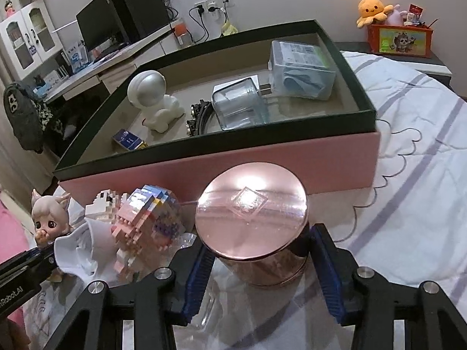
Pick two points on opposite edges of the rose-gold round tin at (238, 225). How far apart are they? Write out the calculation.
True size ≈ 4.5 cm
Endpoints: (195, 226), (306, 224)
Size in pixels = √((306 - 195)² + (226 - 224)²) = 111 px
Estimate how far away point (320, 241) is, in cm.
9.6
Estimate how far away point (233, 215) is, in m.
0.09
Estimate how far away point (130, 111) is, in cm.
29.1
